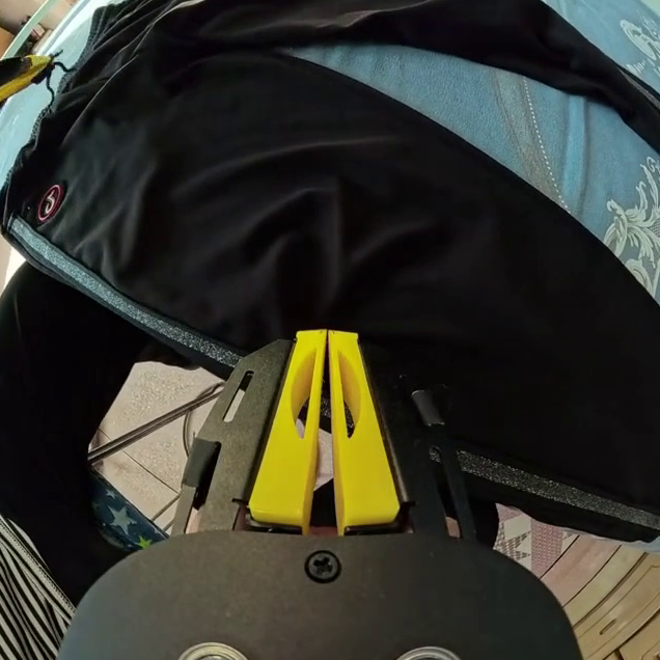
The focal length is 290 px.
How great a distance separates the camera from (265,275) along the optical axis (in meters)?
0.202

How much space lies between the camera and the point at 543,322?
0.595 feet

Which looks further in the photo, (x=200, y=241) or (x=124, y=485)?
(x=124, y=485)

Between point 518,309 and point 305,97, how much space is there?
0.241m

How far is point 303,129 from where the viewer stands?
20.5cm

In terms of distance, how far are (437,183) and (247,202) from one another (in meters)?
0.142

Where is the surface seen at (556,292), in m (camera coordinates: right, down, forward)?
(0.170, -0.031, 0.180)

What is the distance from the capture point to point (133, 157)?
22.7 centimetres

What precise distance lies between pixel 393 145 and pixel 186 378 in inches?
36.66

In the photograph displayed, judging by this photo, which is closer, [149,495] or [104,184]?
[104,184]

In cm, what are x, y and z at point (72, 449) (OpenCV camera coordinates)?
(-33.1, 14.8, 26.3)

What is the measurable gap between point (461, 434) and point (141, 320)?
0.281 metres

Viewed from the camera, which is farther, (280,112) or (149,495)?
(149,495)

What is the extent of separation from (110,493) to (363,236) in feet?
1.488

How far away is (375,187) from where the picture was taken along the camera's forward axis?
19.5 cm

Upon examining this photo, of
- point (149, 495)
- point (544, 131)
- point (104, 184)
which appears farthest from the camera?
point (149, 495)

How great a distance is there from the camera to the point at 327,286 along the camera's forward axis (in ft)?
0.646

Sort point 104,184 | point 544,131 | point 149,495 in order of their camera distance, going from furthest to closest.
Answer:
1. point 149,495
2. point 104,184
3. point 544,131

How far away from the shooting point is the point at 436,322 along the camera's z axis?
0.627 ft

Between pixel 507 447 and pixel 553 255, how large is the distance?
0.150 meters

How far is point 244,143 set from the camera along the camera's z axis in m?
0.212

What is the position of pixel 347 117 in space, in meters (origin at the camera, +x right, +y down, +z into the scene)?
(0.014, -0.170, 0.200)

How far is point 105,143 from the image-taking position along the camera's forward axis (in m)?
0.234
